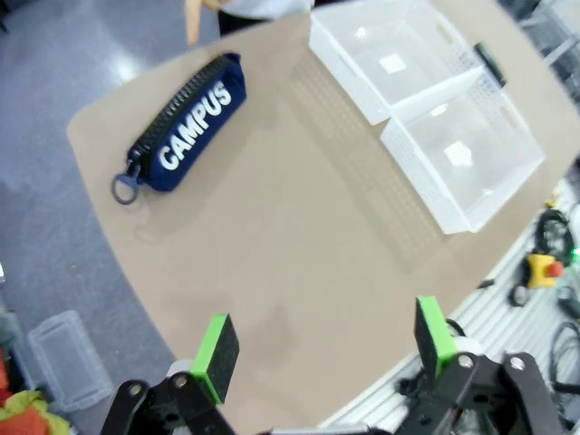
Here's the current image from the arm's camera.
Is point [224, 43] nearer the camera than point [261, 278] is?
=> No
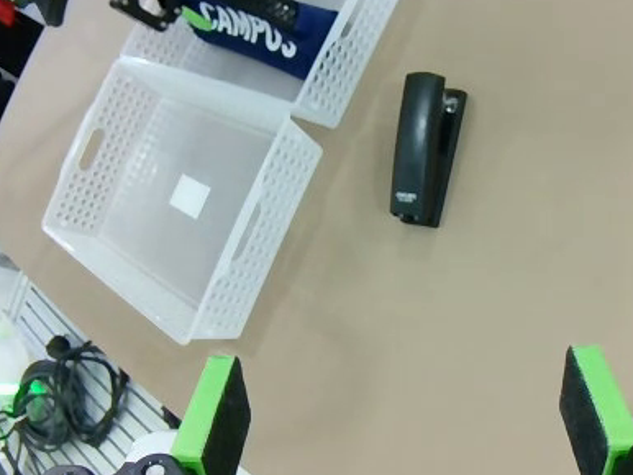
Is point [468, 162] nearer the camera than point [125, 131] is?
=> Yes
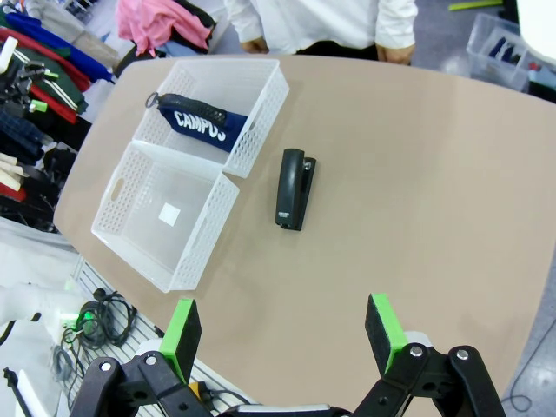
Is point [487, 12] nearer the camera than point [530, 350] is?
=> No
